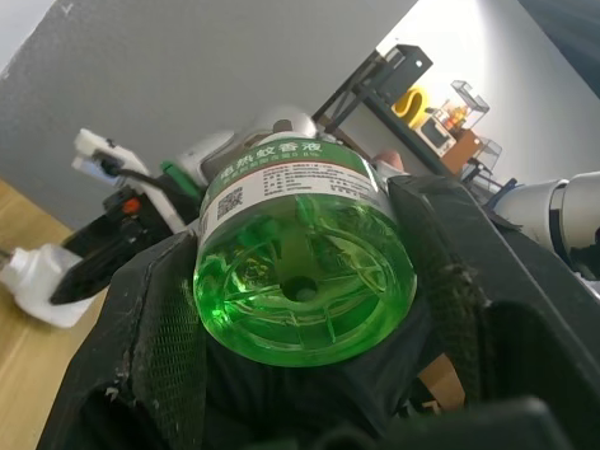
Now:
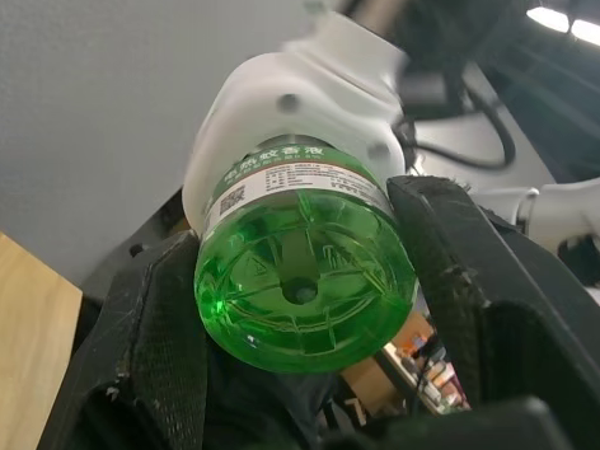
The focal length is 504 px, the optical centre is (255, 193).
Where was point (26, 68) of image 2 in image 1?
[95, 86]
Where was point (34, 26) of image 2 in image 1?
[101, 47]
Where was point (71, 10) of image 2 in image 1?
[133, 30]
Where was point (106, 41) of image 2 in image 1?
[166, 56]
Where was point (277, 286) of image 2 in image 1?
moved
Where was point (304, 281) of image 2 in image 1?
moved
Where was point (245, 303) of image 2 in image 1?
moved
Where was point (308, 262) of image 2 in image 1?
moved
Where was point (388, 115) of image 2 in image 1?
moved
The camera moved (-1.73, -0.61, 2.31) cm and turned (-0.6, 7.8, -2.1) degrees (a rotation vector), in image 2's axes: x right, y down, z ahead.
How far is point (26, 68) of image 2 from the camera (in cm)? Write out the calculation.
Same point in image 1: (95, 86)
Lens distortion: small
Corrected for the turn = (95, 86) rotated by (0.6, -7.8, 2.1) degrees = (20, 67)
Parallax in x = 20 - 26 = -6 px, too small to triangulate
Depth by eye ~ 66.1 cm
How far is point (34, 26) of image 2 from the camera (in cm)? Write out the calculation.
Same point in image 1: (101, 47)
Lens distortion: small
Corrected for the turn = (101, 47) rotated by (0.6, -7.8, 2.1) degrees = (28, 26)
Parallax in x = 28 - 34 = -6 px, too small to triangulate
Depth by eye ~ 64.4 cm
